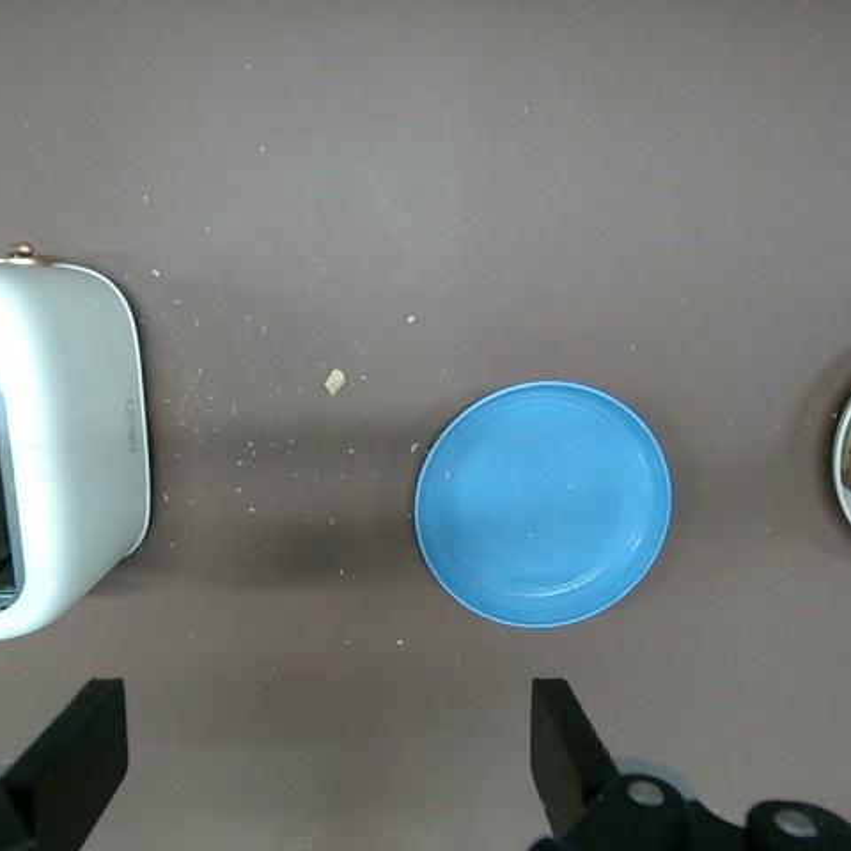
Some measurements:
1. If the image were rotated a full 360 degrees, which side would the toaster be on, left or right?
left
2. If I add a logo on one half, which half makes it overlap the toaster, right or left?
left
